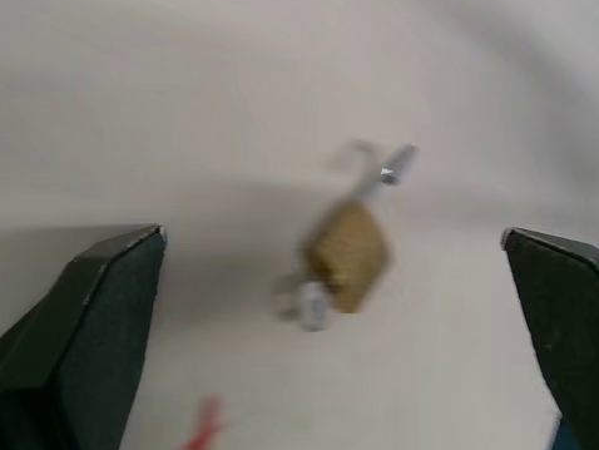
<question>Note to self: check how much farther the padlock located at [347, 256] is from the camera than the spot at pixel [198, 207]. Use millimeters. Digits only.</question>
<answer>32</answer>
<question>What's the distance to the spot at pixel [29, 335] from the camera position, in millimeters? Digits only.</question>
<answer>62</answer>
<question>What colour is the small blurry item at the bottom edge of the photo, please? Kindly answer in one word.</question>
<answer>Red</answer>
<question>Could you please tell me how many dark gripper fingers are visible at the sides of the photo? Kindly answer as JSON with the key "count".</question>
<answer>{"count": 2}</answer>
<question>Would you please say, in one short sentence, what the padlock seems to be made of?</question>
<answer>It seems to be made of metal.</answer>
